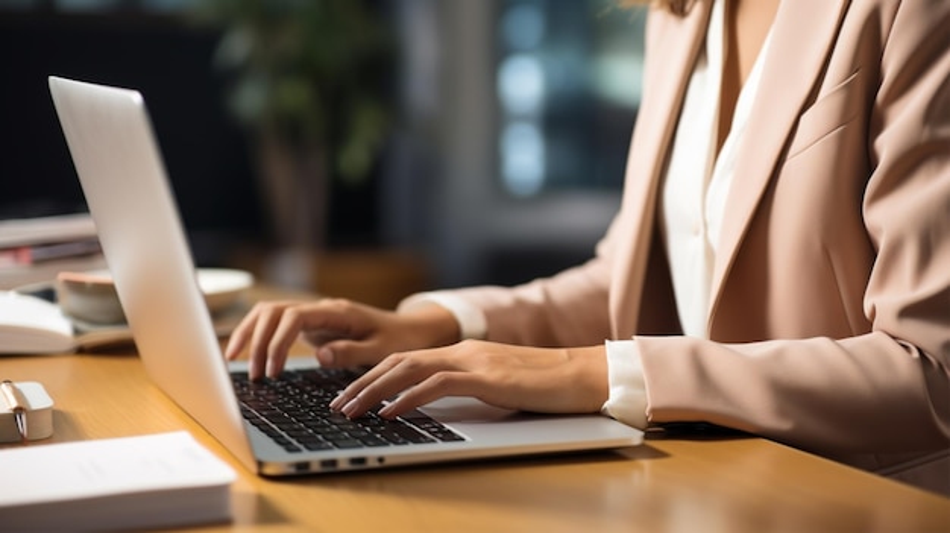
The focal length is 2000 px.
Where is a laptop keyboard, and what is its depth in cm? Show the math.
Pixel: (319, 424)
Endpoints: (237, 394), (462, 439)
Apparent span = sqrt((462 - 237)^2 + (439 - 394)^2) = 229 px
Real span ≈ 13.4 cm
Depth = focal length * real span / apparent span = 2000 * 13.4 / 229 = 117.0 cm
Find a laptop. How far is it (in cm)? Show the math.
Pixel: (199, 350)
Endpoints: (49, 81), (632, 445)
Apparent span = sqrt((632 - 49)^2 + (445 - 81)^2) = 687 px
Real span ≈ 38.7 cm
Depth = focal length * real span / apparent span = 2000 * 38.7 / 687 = 112.7 cm
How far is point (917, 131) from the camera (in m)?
1.218
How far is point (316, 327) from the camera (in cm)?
139.2
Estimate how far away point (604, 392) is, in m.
1.186
